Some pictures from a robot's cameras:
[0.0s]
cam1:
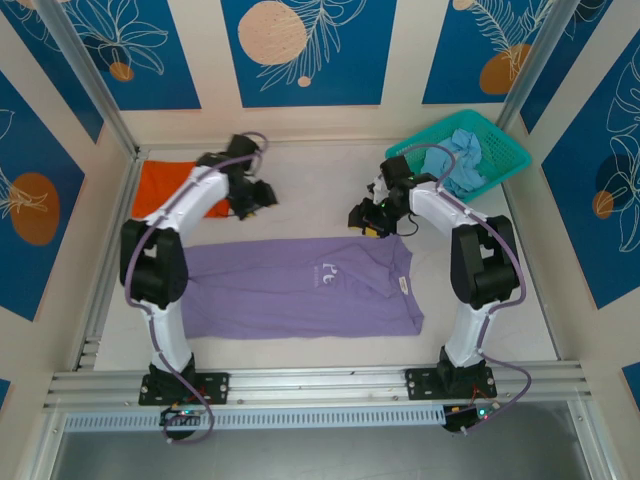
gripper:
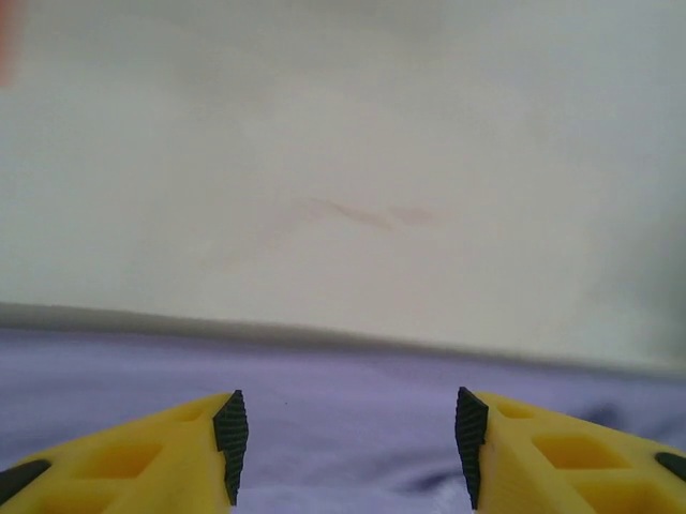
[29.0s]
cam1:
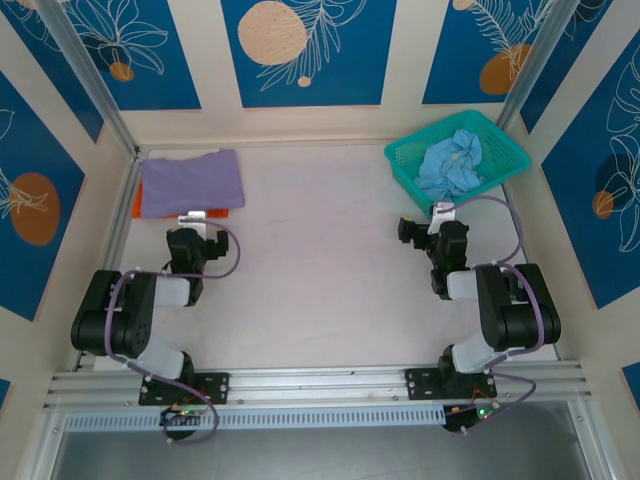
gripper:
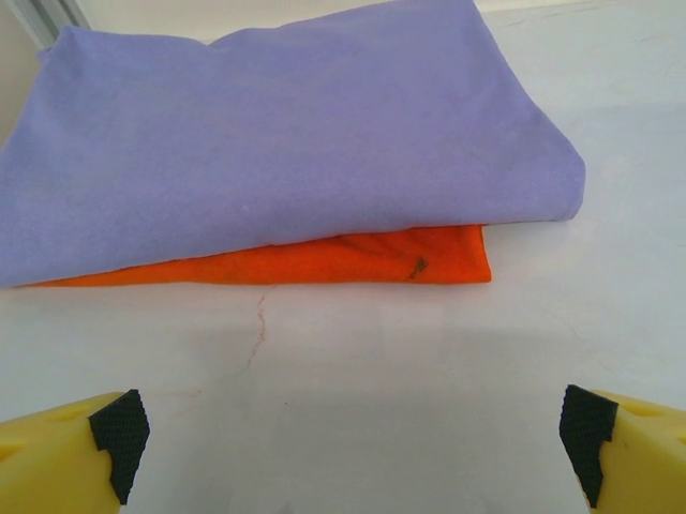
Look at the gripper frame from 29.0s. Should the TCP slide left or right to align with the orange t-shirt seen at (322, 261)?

left

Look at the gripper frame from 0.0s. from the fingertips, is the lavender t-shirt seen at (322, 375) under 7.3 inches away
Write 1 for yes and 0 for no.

1

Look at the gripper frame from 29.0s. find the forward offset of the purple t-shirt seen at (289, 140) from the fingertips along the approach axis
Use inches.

around 5.8 inches

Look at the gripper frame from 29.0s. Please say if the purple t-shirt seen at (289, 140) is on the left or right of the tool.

left

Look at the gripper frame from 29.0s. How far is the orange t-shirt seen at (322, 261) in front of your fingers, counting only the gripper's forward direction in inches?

around 4.0 inches

